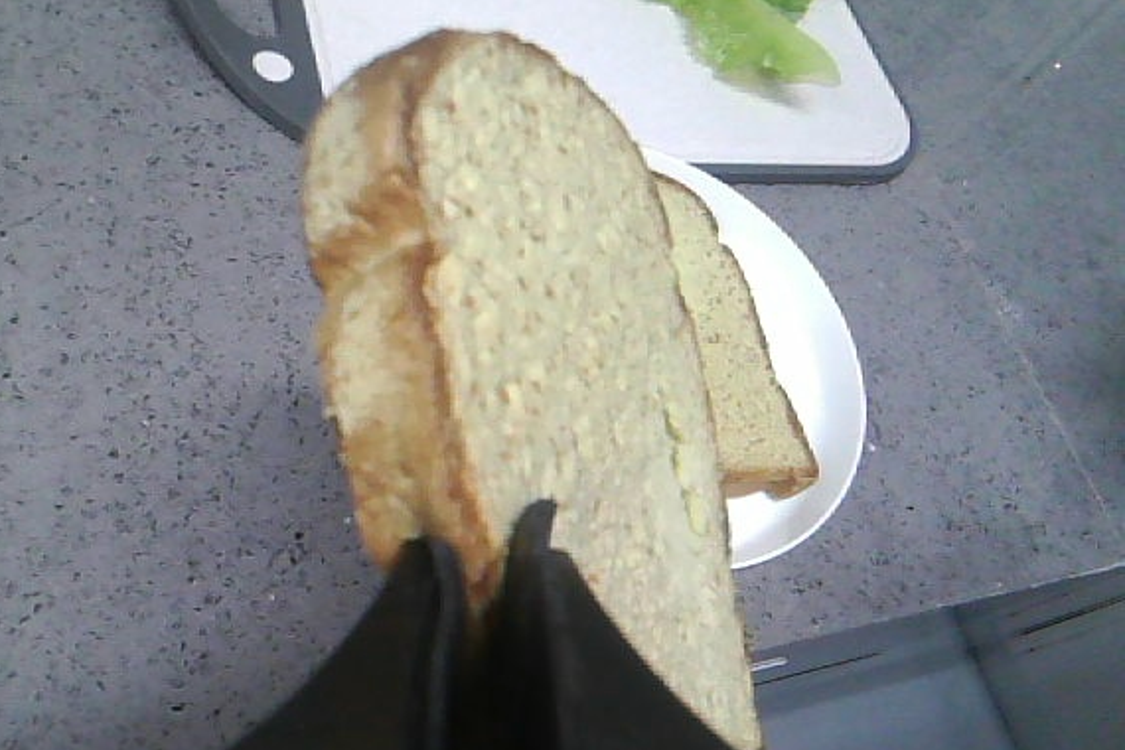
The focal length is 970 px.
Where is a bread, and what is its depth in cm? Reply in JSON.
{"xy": [766, 456], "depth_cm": 34.8}
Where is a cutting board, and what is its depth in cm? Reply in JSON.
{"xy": [833, 133], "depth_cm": 47.4}
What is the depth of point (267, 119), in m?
0.373
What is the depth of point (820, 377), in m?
0.388
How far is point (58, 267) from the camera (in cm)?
31.8
